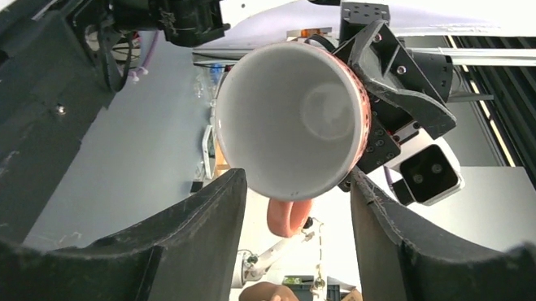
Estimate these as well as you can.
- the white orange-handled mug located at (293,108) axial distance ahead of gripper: 0.033 meters.
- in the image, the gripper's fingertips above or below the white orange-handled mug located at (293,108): Below.
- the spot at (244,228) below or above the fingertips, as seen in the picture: Below.
